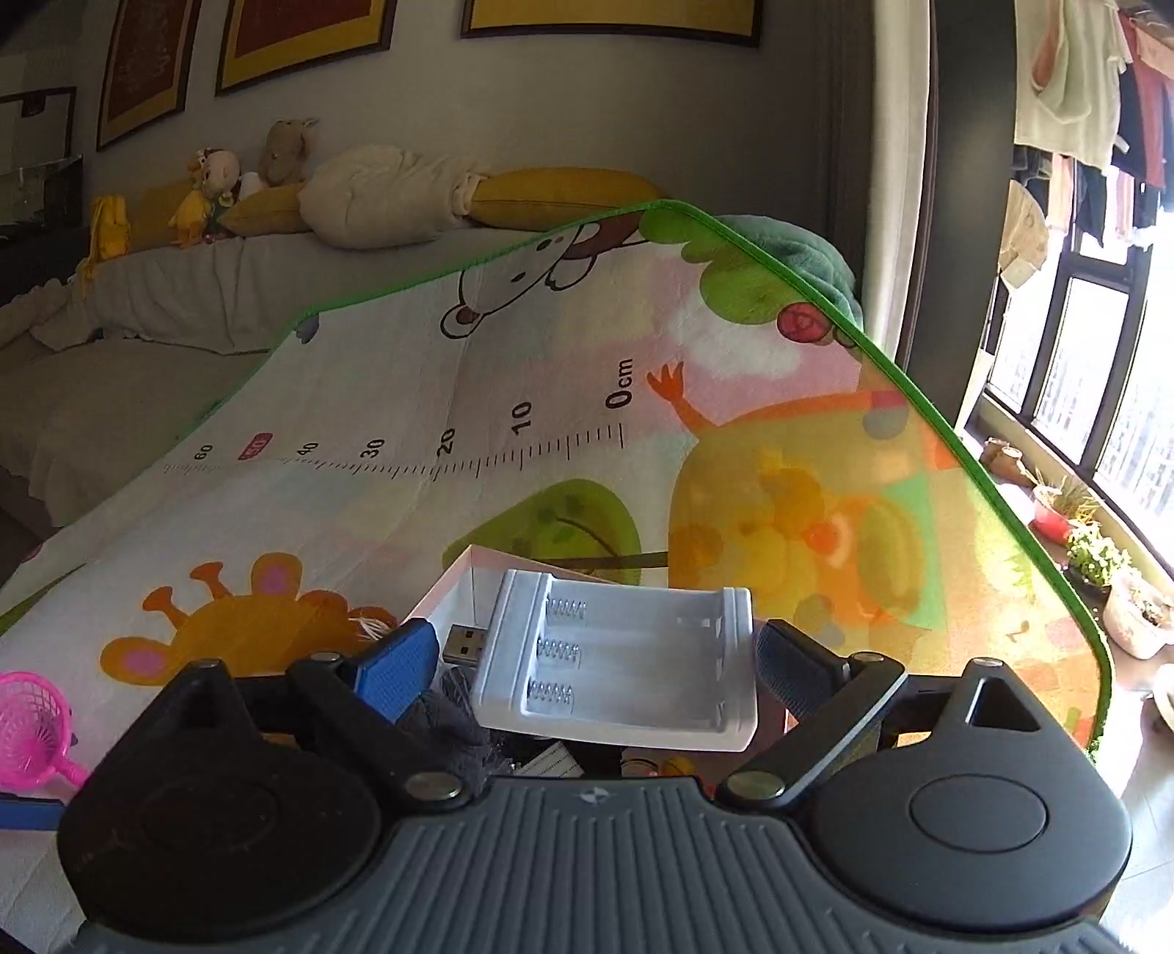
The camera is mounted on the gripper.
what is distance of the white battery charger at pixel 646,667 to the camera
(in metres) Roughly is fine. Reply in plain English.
From the lens, the white battery charger at pixel 646,667 is about 0.12 m away.
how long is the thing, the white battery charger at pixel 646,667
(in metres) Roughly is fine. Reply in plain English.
Along its longest axis, the white battery charger at pixel 646,667 measures 0.06 m.
